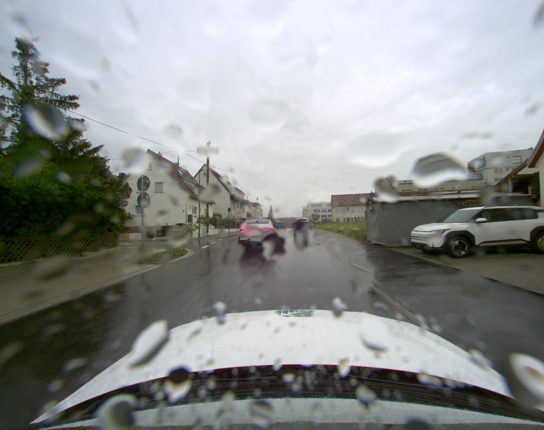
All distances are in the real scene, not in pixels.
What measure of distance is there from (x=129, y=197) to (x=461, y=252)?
51.7ft

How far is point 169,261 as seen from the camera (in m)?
9.47

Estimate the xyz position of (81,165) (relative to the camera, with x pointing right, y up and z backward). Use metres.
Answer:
(-7.82, 1.99, -10.64)

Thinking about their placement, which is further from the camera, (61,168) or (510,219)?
(61,168)

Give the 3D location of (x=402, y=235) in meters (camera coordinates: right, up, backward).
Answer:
(5.90, -0.92, -10.23)

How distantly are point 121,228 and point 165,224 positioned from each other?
16.1 metres

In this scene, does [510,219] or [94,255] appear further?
[94,255]

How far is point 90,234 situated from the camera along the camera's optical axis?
11.1 m

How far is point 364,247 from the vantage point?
34.9ft

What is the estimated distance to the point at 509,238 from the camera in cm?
684

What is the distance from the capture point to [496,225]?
688 cm

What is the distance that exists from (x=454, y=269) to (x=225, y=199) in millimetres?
43857

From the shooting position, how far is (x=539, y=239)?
266 inches

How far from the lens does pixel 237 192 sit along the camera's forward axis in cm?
5384

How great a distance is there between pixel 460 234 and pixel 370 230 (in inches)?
211

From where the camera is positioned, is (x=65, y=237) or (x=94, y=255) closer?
(x=65, y=237)

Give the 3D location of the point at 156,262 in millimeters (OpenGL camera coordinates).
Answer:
(-4078, -1701, -8895)

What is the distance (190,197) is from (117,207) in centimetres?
1702

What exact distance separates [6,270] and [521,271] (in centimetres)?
1403

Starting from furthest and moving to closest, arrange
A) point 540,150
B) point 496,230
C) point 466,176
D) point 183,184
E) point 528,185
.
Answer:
point 466,176 > point 183,184 > point 528,185 > point 540,150 > point 496,230

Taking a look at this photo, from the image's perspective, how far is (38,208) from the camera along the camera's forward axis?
27.9 ft

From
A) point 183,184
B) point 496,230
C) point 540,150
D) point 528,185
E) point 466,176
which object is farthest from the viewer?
point 466,176

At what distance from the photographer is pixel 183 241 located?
2048cm
